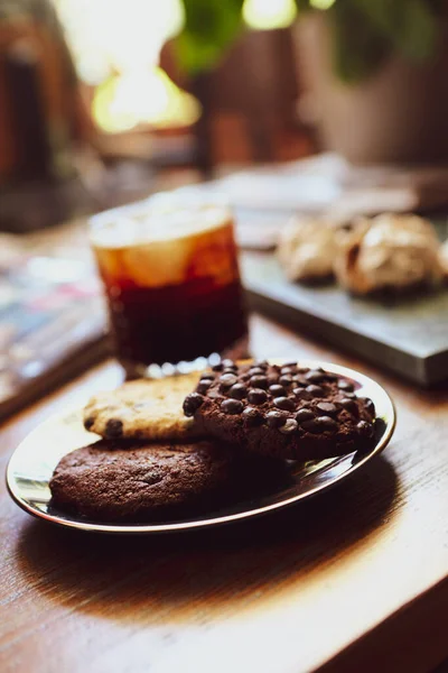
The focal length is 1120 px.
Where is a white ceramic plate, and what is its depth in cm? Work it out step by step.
Pixel: (272, 498)
Edge pixels: (10, 485), (383, 448)
Size in the image = √((383 − 10)² + (485 − 448)²) = 375 px
Real size ≈ 16.3 cm
Depth = focal length × real size / size in the image = 1120 × 16.3 / 375 = 48.7 cm
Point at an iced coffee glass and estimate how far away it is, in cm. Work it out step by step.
Pixel: (171, 284)
Edge pixels: (151, 199), (189, 369)
Size in the image = √((189 − 151)² + (369 − 199)²) = 174 px
Real size ≈ 9.9 cm
Depth = focal length × real size / size in the image = 1120 × 9.9 / 174 = 63.7 cm
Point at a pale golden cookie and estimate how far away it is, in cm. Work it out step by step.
Pixel: (143, 409)
Edge pixels: (84, 417), (182, 405)
Size in the image = √((182 − 84)² + (417 − 405)²) = 99 px
Real size ≈ 4.5 cm
Depth = focal length × real size / size in the image = 1120 × 4.5 / 99 = 50.9 cm
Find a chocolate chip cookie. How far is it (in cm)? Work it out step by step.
Pixel: (282, 411)
Edge pixels: (186, 397), (372, 422)
Size in the image = √((372 − 186)² + (422 − 397)²) = 188 px
Real size ≈ 7.9 cm
Depth = focal length × real size / size in the image = 1120 × 7.9 / 188 = 47.1 cm
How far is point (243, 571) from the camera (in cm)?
45.3
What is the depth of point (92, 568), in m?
0.469
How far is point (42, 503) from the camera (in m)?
0.480
